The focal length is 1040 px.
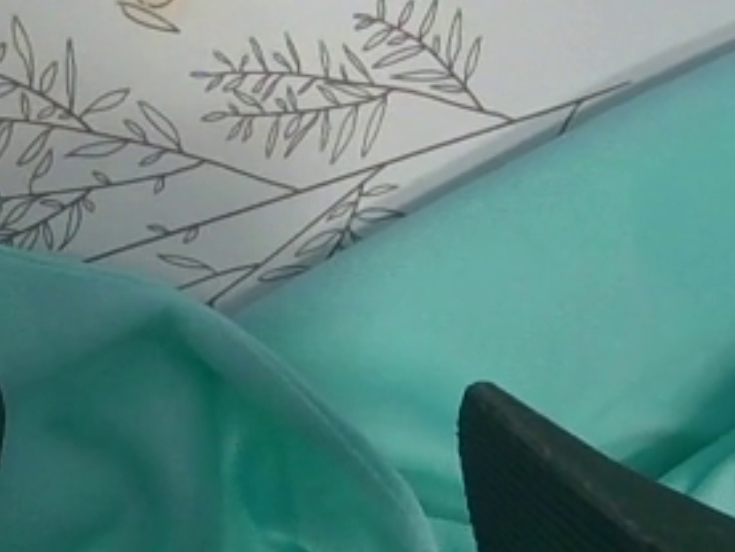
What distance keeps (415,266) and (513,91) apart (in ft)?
0.120

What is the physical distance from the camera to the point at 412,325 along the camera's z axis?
0.616ft

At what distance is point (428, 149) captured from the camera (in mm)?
188

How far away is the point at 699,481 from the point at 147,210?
126 millimetres

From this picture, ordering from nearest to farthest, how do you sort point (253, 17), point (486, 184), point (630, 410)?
point (253, 17) → point (486, 184) → point (630, 410)

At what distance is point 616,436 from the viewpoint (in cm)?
21.9

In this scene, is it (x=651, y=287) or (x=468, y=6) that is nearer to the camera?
(x=468, y=6)

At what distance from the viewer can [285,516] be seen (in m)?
0.186

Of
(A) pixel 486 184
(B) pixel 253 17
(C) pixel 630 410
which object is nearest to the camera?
(B) pixel 253 17

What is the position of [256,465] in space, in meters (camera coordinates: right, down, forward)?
(-0.020, 0.034, 0.184)

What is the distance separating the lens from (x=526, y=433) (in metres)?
0.122

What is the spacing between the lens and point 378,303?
0.184 m

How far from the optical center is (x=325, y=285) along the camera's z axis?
0.181 m

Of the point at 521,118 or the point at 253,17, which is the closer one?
the point at 253,17

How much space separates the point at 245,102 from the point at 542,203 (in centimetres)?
5.9

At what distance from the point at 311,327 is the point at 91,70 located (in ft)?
0.187

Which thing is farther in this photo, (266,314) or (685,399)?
(685,399)

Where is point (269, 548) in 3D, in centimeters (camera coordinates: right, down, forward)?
(-1.8, 4.9, 18.7)

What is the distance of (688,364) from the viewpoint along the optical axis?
219mm

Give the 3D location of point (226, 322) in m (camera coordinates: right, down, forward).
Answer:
(-0.023, 0.008, 0.169)

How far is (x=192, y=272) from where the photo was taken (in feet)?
0.573

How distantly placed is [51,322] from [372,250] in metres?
0.057
